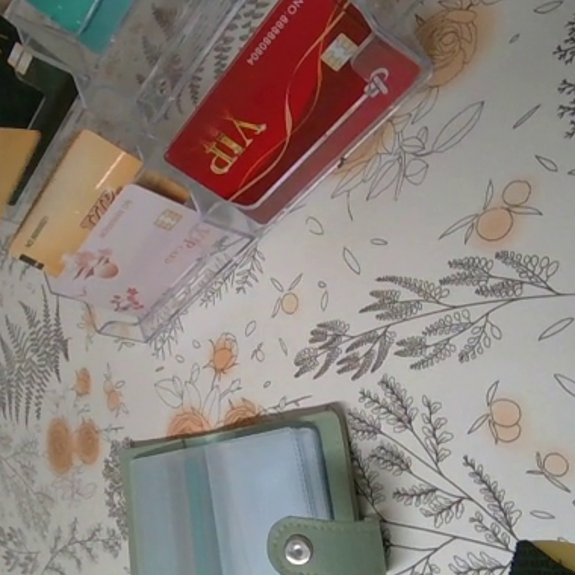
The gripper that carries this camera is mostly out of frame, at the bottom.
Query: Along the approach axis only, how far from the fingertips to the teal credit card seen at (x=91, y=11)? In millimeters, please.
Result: 195 mm.
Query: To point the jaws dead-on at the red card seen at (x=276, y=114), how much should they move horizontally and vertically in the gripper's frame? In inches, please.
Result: Right: 1.0 in; up: 2.3 in.
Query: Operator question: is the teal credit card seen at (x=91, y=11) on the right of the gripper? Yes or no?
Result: No.
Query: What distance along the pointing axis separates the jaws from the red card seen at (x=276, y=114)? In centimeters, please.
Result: 16.8 cm.
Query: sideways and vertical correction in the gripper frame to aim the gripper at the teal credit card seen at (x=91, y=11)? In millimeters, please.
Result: Left: 47 mm; up: 94 mm.
